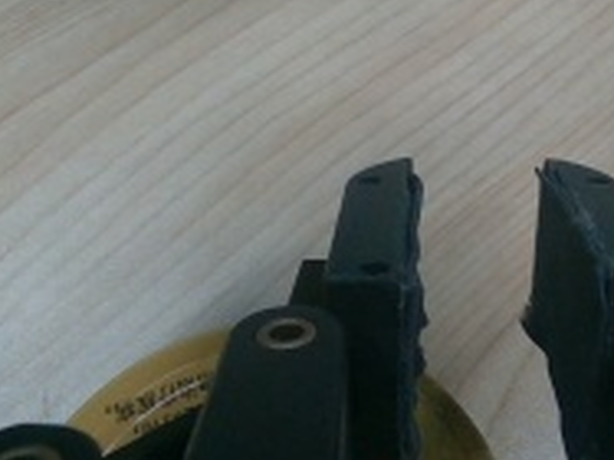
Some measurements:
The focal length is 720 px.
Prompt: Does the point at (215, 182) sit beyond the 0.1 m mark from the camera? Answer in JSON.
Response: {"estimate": true}

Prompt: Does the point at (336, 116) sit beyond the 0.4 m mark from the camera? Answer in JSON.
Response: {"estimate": false}

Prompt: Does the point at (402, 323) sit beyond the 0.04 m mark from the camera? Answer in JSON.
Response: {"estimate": true}

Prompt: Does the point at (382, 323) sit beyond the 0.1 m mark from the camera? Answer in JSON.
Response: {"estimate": false}

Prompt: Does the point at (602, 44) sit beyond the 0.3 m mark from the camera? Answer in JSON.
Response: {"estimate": false}

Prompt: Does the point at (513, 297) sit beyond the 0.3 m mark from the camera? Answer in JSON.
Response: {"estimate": false}

